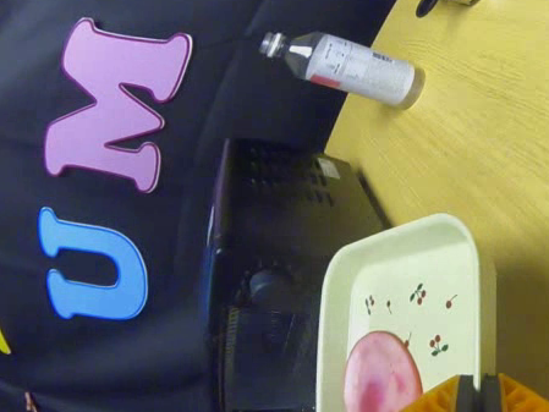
Camera distance of the surface at x=262, y=297?
(A) 0.19 m (B) 1.08 m (C) 0.33 m (D) 0.60 m
(C)
How much distance separates the camera from the white bottle at x=351, y=67?
(A) 0.14 m (B) 0.42 m (C) 0.25 m
(B)
How much distance separates the camera from the black toaster oven at x=269, y=256?
(A) 0.21 m (B) 0.33 m
(B)
The surface at x=278, y=334 — depth?
(A) 0.37 m (B) 0.20 m
(A)
How much distance separates the camera from the surface at x=155, y=146?
(A) 1.46 m (B) 2.54 m (C) 0.84 m
(C)
Need to know if the surface at x=426, y=193 is further from the camera than the surface at x=484, y=138.
(A) No (B) Yes
(B)
